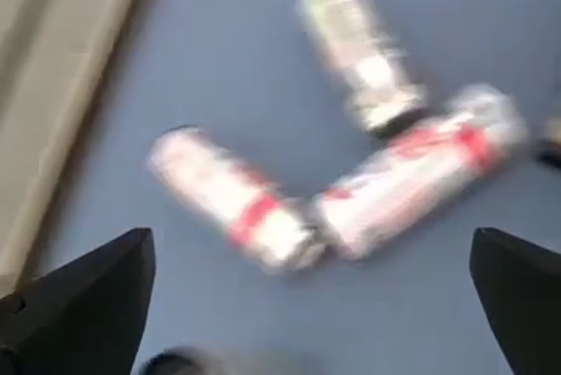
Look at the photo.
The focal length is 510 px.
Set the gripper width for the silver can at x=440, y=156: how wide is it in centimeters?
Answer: ~5.4 centimetres
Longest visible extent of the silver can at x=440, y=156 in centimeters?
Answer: ~15.4 centimetres
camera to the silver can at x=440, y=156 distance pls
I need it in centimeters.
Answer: ~34.3 centimetres
